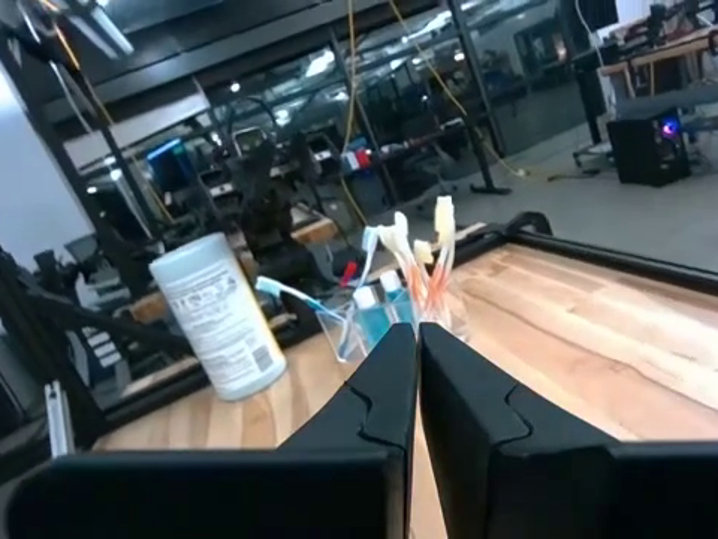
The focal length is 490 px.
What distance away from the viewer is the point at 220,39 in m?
4.748

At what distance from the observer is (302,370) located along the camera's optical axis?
0.681m

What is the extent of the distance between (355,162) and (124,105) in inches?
90.44

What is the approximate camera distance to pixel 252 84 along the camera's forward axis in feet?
15.920

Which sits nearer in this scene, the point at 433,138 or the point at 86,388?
the point at 86,388

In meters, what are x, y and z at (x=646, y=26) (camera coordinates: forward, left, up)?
(3.435, -2.110, 1.779)

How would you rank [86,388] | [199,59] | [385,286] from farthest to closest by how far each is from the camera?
[199,59], [86,388], [385,286]

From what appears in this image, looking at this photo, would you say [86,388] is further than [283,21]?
No

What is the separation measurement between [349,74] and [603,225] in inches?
120.51

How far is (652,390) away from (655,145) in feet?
10.930

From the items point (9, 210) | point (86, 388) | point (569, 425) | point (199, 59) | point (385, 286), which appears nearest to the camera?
point (569, 425)

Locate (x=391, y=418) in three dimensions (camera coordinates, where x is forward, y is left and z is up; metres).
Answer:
(0.066, -0.004, -0.020)

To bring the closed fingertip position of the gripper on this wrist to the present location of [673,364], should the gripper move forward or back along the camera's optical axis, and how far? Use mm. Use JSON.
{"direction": "forward", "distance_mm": 284}

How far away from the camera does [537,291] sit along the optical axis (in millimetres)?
619

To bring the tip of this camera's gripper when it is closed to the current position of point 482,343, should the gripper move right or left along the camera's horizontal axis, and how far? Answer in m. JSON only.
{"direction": "right", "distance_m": 0.127}

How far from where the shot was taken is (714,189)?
2.813 meters

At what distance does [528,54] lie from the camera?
5.058 metres

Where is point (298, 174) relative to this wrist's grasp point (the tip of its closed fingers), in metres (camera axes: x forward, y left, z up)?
(0.512, 0.091, 0.138)

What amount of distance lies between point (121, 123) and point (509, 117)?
391.5 centimetres

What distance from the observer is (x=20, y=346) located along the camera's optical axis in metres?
0.694

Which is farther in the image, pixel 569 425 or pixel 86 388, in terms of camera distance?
pixel 86 388

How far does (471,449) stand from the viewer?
74mm

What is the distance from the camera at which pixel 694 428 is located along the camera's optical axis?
32.8 centimetres

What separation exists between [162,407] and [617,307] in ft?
2.133

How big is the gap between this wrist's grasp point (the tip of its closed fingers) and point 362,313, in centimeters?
47.8

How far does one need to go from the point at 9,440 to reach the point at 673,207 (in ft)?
10.647

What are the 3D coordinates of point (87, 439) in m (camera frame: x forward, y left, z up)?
(0.730, 0.399, -0.250)
